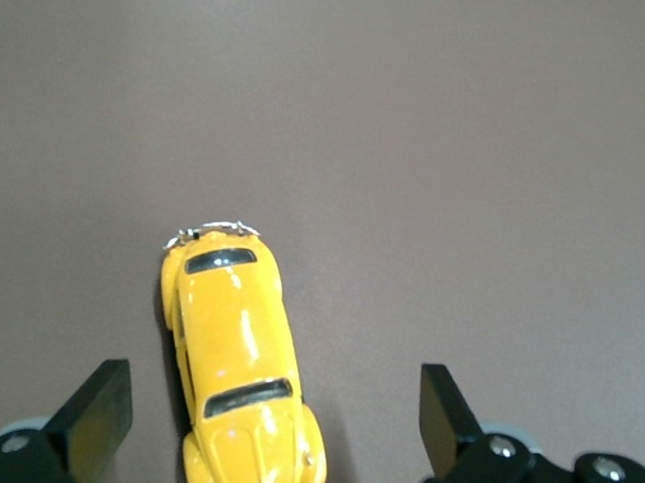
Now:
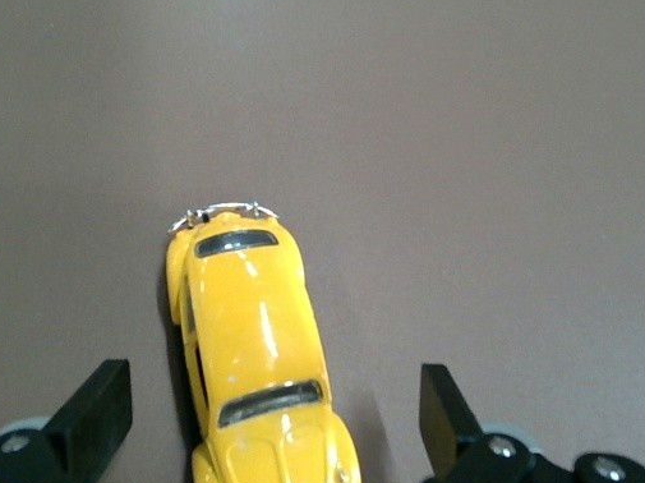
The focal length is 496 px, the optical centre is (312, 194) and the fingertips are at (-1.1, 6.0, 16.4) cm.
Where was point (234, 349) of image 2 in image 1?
[218, 352]
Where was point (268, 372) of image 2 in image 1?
[247, 371]
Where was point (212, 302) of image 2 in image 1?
[199, 311]
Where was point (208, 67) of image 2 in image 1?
[199, 94]
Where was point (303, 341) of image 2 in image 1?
[278, 345]
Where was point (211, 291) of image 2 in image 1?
[198, 302]
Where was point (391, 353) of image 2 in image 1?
[359, 354]
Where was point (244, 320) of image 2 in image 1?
[227, 326]
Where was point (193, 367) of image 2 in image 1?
[183, 367]
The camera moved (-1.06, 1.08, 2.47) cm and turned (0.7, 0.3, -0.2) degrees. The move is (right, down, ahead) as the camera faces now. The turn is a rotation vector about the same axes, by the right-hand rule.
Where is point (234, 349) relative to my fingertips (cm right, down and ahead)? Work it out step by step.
In image 1: (218, 352)
Lens distortion: small
Corrected for the turn = (218, 352) rotated by (-0.7, -0.3, 0.2) degrees = (214, 359)
Shift in x = 214 − 234 = -20 px
Pixels from centre = 214 − 312 = -98 px
Depth = (focal length × move right − pixels from centre × move ahead) ÷ shift = (496 × (-1.06) − (-98) × 2.47) ÷ (-20) = (-525.76 − (-242.06)) ÷ (-20) = -283.7 ÷ (-20) = 14.2 cm
Right of the camera = (x − centre x) × depth ÷ focal length = (234 − 312) × 14.2 ÷ 496 = -2.2 cm
Down from the camera = (y − centre y) × depth ÷ focal length = (349 − 194) × 14.2 ÷ 496 = 4.4 cm
From the fingertips = (right, down, depth) − fingertips = (-2.2, 4.4, 14.2) − (-1.1, 6.0, 16.4) = (-1.1, -1.6, -2.2) cm
Would the fingertips close on that exact spot? maybe
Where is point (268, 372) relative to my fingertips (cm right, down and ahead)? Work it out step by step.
In image 1: (247, 371)
Lens distortion: small
Corrected for the turn = (247, 371) rotated by (-0.7, -0.3, 0.2) degrees = (243, 378)
Shift in x = 243 − 268 = -25 px
Pixels from centre = 243 − 312 = -69 px
Depth = (focal length × move right − pixels from centre × move ahead) ÷ shift = (496 × (-1.06) − (-69) × 2.47) ÷ (-25) = (-525.76 − (-170.43)) ÷ (-25) = -355.33 ÷ (-25) = 14.2 cm
Right of the camera = (x − centre x) × depth ÷ focal length = (268 − 312) × 14.2 ÷ 496 = -1.3 cm
Down from the camera = (y − centre y) × depth ÷ focal length = (372 − 194) × 14.2 ÷ 496 = 5.1 cm
From the fingertips = (right, down, depth) − fingertips = (-1.3, 5.1, 14.2) − (-1.1, 6.0, 16.4) = (-0.2, -0.9, -2.2) cm
Would the fingertips close on that exact spot? maybe
